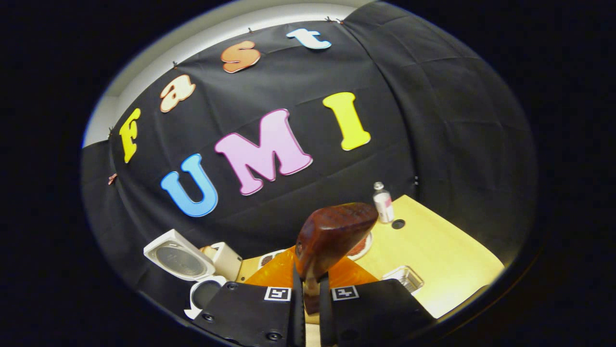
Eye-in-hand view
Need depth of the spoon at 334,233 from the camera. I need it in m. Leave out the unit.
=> 0.058
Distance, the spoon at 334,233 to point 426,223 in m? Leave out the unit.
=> 0.597
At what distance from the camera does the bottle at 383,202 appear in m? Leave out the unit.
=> 0.508
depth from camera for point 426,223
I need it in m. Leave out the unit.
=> 0.431
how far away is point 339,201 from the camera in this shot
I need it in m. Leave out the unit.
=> 0.750
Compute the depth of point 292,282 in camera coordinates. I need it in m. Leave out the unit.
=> 0.074
